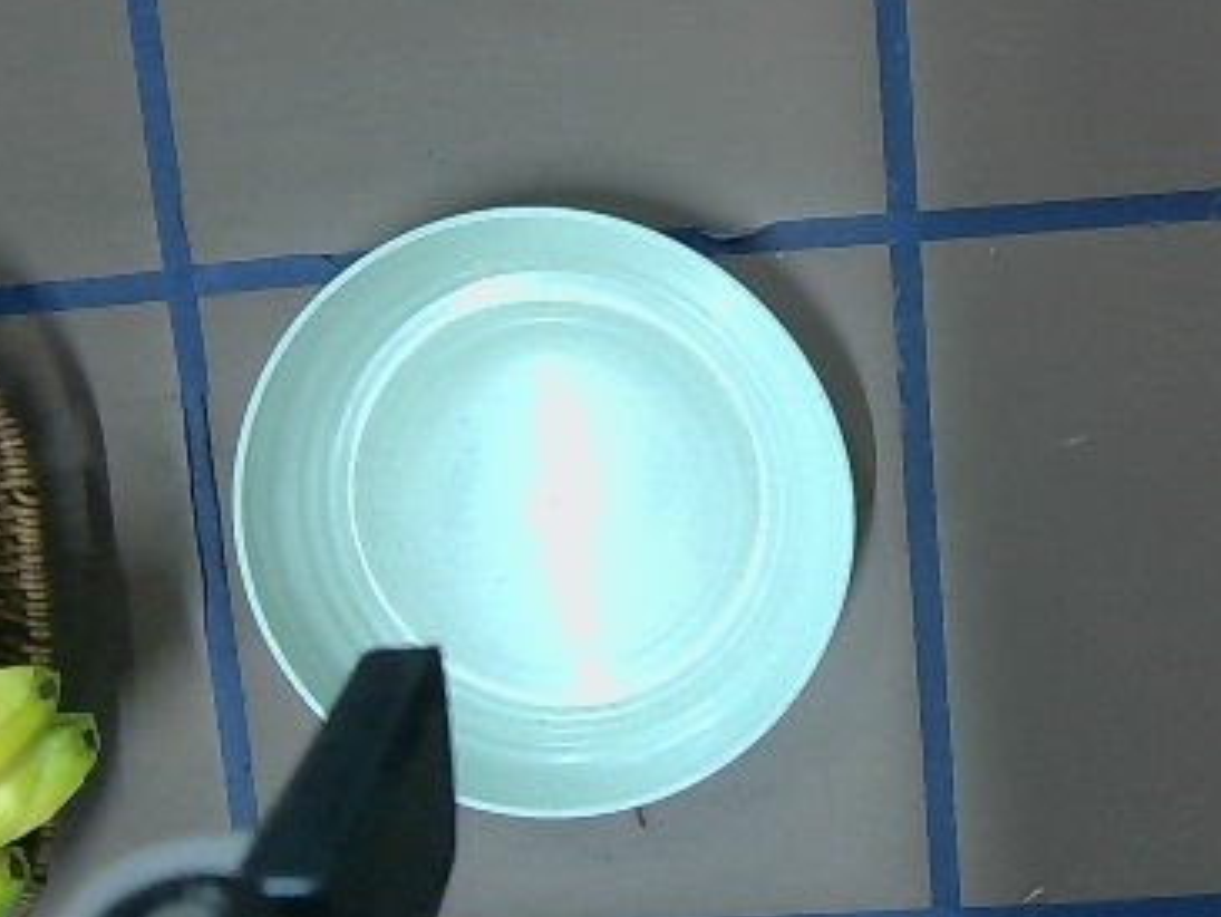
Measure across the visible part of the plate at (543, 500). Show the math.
Physical span: about 20.0 cm
Opposite edges: (279, 339), (811, 674)
Apparent span = sqrt((811 - 279)^2 + (674 - 339)^2) = 629 px
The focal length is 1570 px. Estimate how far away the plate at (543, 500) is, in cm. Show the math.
Distance = focal length * physical span / apparent span = 1570 * 20.0 / 629 = 49.9 cm
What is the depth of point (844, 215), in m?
0.501
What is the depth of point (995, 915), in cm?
52.9
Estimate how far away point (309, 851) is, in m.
0.111
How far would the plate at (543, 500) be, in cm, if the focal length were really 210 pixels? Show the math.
Distance = focal length * physical span / apparent span = 210 * 20.0 / 629 = 6.7 cm
